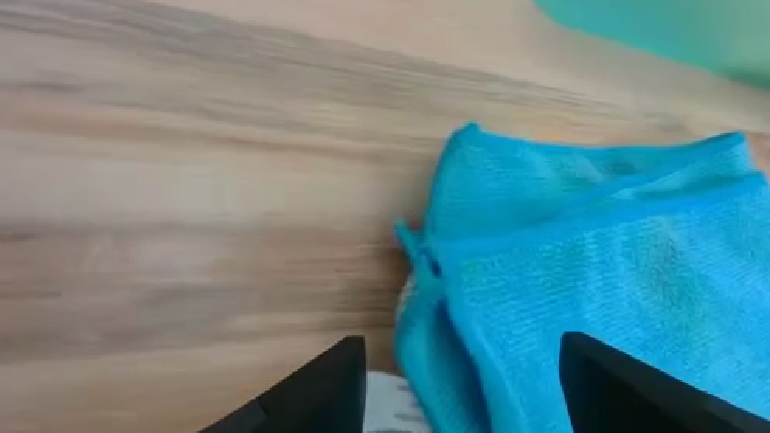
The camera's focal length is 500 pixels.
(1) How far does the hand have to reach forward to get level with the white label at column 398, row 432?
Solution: The white label at column 398, row 432: 0.011 m.
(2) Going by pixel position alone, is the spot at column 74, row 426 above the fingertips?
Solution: No.
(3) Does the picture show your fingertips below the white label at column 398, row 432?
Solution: No.
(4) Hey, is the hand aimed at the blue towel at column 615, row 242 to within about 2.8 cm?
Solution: No.
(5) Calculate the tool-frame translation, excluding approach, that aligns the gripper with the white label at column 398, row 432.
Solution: It's 0.014 m left and 0.028 m down.
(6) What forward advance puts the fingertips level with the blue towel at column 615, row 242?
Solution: 0.062 m along the approach axis.
